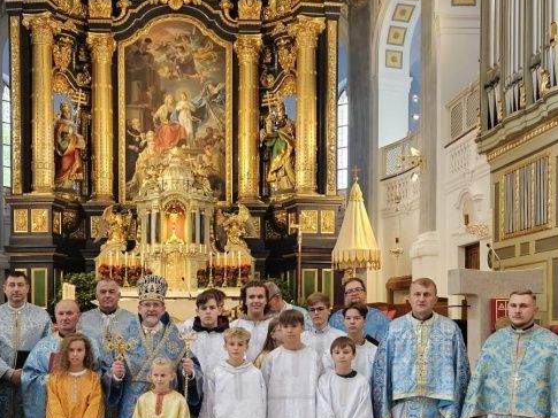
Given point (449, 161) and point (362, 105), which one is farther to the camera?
point (362, 105)

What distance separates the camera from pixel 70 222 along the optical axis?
65.1 ft

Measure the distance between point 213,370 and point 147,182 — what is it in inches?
568

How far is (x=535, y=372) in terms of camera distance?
17.3 feet

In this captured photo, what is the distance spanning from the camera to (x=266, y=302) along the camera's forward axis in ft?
21.4

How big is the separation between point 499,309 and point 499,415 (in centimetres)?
381

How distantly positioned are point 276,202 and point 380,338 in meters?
13.7

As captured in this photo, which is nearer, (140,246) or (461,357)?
(461,357)

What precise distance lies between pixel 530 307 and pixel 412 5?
51.8 feet

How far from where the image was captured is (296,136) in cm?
2080

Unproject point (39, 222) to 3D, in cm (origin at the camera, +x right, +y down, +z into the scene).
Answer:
(-571, 31, 1906)

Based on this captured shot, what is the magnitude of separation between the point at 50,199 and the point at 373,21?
29.3 ft

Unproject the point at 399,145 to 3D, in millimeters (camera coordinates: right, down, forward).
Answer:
(2729, -1412, 19107)

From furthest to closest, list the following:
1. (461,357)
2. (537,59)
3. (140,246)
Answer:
(140,246) > (537,59) > (461,357)

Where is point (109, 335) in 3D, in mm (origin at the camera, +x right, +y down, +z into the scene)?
(-1296, 971, 6062)

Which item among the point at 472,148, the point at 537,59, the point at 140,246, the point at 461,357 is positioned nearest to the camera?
the point at 461,357

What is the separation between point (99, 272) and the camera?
18193 mm

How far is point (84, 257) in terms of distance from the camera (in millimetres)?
19945

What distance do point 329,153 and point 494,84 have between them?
793cm

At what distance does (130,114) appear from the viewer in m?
21.0

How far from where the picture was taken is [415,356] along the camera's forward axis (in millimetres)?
5755

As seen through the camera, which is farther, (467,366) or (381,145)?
(381,145)

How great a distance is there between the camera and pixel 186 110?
21.1m
